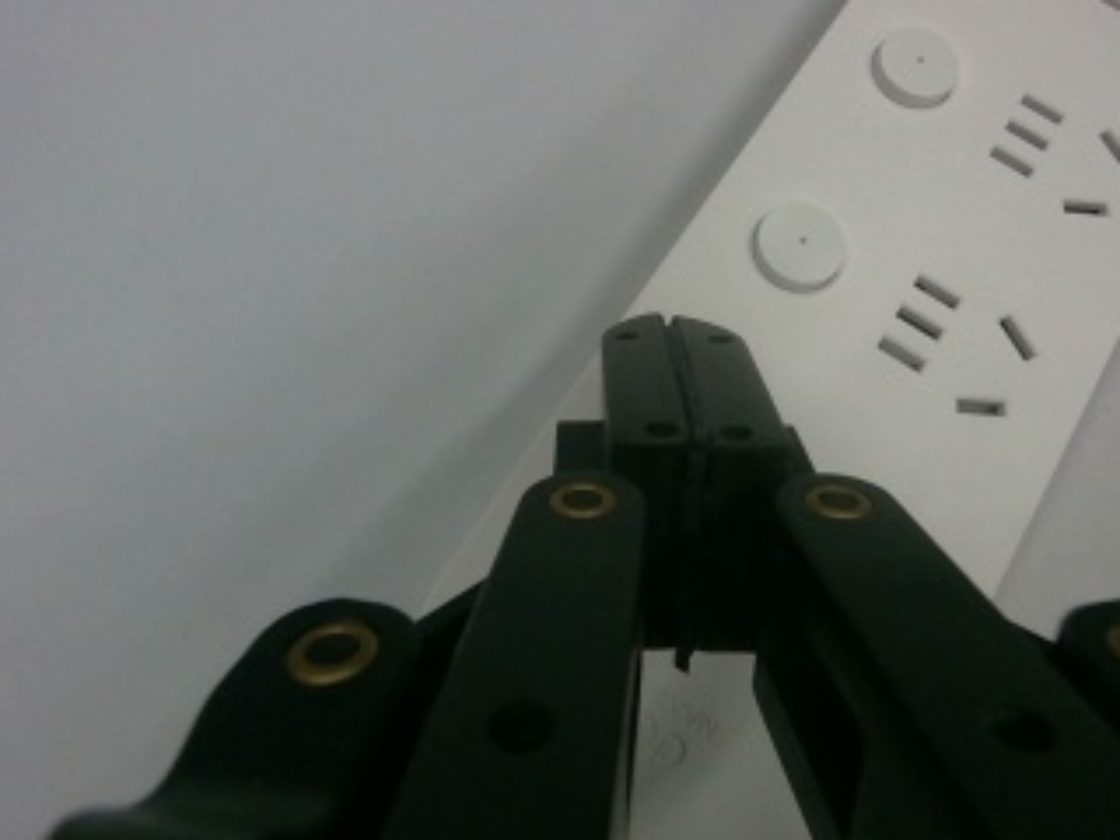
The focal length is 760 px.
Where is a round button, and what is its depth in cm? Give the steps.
Pixel: (799, 236)
Endpoints: (767, 216), (831, 280)
Size in pixels = sqrt((831 - 767)^2 + (280 - 216)^2) = 91 px
Actual size: about 1.5 cm
Distance = focal length * actual size / size in pixels = 760 * 1.5 / 91 = 12.5 cm
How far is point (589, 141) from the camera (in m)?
0.161
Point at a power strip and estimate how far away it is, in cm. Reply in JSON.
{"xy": [922, 239], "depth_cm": 12.6}
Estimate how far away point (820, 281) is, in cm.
12.0
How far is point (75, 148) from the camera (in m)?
0.153
